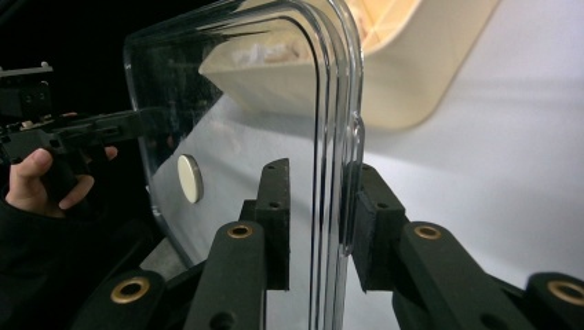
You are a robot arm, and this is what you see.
Which is closer to where the photo was taken from, pixel [15, 234] or pixel [453, 175]? Use a full sentence.

From the camera's viewpoint, the closer of pixel [15, 234] and pixel [453, 175] is pixel [453, 175].

Which is closer to where the photo was taken from, pixel [581, 129] or pixel [365, 211]? Use a full sentence.

From the camera's viewpoint, the closer of pixel [581, 129] and pixel [365, 211] is pixel [365, 211].

Which is closer to where the photo was taken from, pixel [418, 131] or pixel [433, 257]? Use a full sentence.

From the camera's viewpoint, the closer of pixel [418, 131] and pixel [433, 257] is pixel [433, 257].

